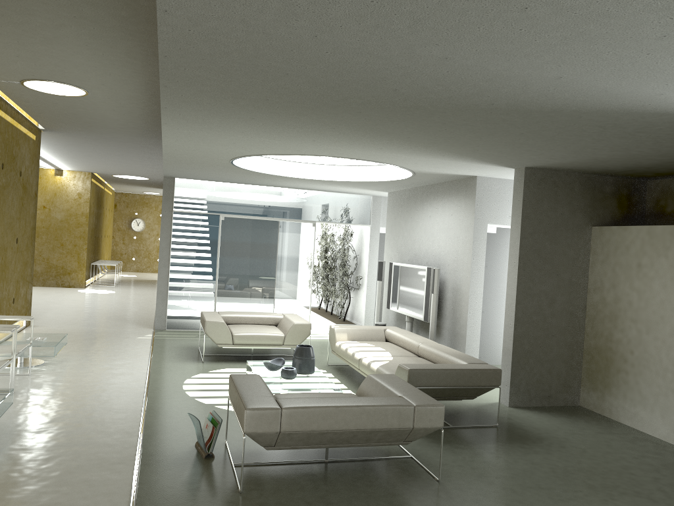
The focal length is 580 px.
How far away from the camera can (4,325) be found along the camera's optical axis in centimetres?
590

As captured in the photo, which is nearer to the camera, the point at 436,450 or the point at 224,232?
the point at 436,450

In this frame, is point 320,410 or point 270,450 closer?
point 320,410

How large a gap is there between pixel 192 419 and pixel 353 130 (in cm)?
275

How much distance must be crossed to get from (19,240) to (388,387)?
22.2 ft

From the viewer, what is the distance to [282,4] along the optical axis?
2481 mm

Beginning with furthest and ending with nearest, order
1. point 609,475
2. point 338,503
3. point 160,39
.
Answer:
point 609,475 → point 338,503 → point 160,39

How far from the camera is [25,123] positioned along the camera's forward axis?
8.79 m

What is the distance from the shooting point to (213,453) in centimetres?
459

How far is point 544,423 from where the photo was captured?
5.99 m

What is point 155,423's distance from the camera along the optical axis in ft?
17.2

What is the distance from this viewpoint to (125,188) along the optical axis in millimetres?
21828

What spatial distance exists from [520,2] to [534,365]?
5132 millimetres

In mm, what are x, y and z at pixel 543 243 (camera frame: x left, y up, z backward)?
(-2343, 108, -6628)

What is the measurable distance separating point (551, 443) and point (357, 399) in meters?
2.26

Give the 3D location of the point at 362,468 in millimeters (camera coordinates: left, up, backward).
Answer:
(-194, -1651, -4471)

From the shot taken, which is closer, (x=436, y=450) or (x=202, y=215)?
(x=436, y=450)

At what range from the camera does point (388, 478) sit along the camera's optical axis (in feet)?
14.2

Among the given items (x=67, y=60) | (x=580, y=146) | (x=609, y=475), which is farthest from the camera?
(x=67, y=60)

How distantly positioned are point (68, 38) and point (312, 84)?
102 inches

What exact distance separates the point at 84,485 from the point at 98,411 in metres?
1.70

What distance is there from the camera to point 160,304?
10.3 metres

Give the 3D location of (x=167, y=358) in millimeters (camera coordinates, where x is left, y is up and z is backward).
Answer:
(2312, -1441, -7961)
